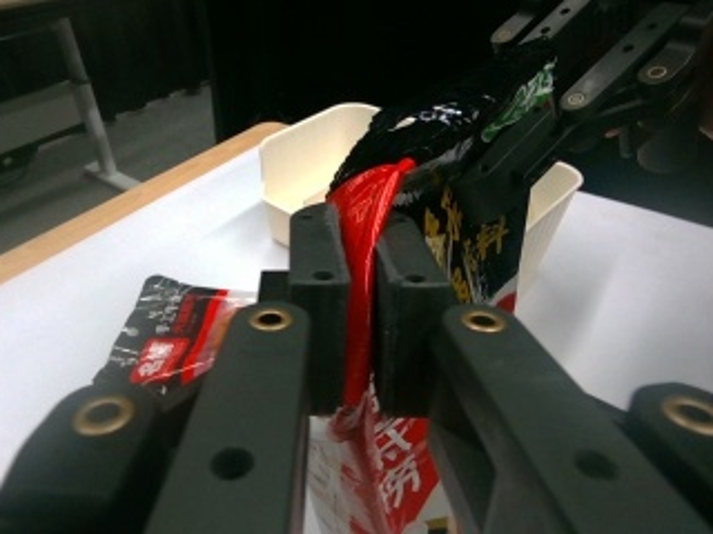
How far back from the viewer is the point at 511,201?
0.17 m

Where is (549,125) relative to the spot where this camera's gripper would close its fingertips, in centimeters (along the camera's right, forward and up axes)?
(6.8, 5.9, 4.3)

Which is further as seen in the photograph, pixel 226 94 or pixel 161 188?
pixel 226 94

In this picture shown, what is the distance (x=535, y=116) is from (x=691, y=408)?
0.12 meters

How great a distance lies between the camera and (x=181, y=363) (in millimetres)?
314

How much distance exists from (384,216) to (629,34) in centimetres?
12.8

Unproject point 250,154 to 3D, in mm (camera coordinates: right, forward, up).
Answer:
(-133, 598, 141)

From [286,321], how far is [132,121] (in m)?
2.58

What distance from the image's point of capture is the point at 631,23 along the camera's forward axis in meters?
0.19

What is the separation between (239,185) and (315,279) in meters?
0.48

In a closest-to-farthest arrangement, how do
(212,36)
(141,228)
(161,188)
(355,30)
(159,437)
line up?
(159,437) < (141,228) < (161,188) < (355,30) < (212,36)

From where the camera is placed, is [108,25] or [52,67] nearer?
[52,67]

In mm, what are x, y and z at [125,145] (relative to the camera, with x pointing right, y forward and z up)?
(-1039, 2094, 547)

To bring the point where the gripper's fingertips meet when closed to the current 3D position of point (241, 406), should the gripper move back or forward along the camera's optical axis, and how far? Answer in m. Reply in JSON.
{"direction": "back", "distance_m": 0.048}

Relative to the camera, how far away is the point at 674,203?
3.081ft

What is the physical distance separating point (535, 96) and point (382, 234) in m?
0.10

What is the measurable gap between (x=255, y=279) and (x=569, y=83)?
0.942 feet

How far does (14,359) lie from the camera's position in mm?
333

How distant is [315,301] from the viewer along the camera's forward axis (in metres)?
0.08

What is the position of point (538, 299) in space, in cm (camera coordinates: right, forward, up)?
(14.6, 40.4, -2.6)

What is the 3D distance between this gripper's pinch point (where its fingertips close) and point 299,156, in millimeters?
360

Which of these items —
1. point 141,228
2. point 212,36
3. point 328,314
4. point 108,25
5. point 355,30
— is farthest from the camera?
point 108,25

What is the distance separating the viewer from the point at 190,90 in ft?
8.46

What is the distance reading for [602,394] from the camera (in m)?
0.33

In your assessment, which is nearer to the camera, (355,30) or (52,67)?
(355,30)

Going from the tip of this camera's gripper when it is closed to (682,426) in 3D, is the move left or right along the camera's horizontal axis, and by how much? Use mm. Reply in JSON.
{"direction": "right", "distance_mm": 43}

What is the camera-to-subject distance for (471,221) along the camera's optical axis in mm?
168
